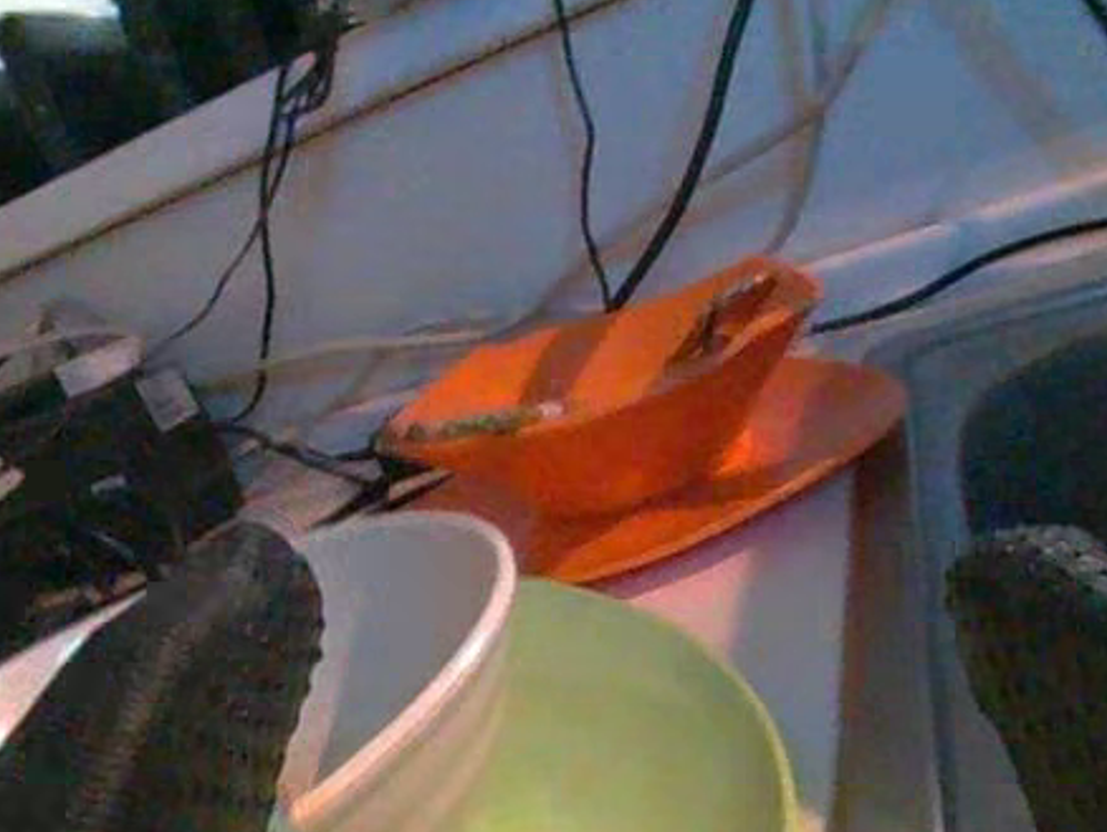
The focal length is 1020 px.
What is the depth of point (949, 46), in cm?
47.0
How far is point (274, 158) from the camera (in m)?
0.582
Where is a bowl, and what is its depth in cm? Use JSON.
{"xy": [592, 413], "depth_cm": 33.6}
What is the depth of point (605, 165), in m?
0.532
